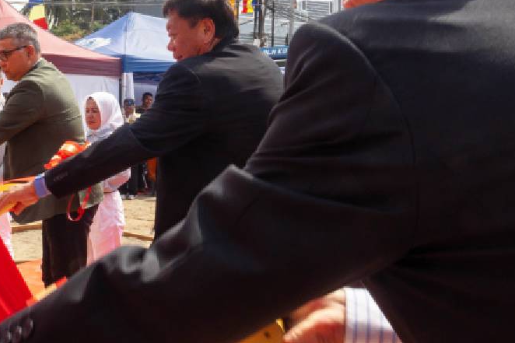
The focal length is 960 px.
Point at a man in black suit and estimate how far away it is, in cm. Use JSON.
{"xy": [183, 112], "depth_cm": 253.9}
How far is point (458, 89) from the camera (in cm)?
133.2
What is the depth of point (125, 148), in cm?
256.5
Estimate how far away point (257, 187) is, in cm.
134.9
